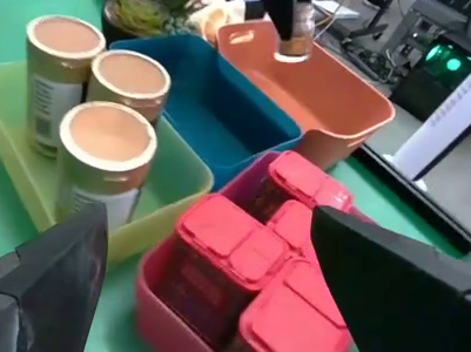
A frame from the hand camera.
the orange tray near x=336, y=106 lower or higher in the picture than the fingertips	higher
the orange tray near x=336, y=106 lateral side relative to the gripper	right
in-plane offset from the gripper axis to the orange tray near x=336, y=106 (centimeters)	right: 19, down: 6
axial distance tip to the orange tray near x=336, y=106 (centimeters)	38
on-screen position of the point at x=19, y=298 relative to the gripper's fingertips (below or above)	below
